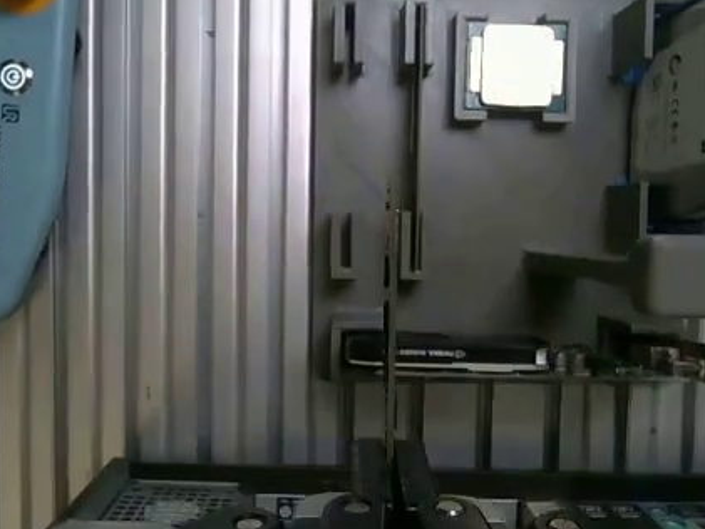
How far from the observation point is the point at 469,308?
365 millimetres

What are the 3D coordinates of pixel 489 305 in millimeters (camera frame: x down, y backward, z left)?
(23, -366, -75)

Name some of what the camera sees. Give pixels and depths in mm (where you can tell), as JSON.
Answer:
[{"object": "grey fixture tray", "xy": [468, 200], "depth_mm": 364}, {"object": "ram", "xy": [389, 315]}]

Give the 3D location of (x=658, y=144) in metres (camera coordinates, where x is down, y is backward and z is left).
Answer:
(-0.060, -0.334, -0.153)

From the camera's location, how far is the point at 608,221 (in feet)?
1.201

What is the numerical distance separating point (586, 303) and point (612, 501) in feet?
0.359

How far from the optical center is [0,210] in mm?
319

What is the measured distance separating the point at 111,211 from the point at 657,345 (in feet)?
0.959

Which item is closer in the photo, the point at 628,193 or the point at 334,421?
the point at 628,193

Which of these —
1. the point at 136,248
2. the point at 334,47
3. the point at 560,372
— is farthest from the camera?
the point at 136,248

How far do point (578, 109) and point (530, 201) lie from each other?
57mm

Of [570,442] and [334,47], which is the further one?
[570,442]

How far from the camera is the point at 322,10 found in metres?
0.360

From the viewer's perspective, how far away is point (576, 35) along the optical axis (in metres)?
0.363

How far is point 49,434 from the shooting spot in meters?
0.360

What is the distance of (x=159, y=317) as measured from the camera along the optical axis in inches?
14.28

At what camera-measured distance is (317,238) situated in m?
0.364

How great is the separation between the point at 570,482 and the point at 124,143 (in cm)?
30.9
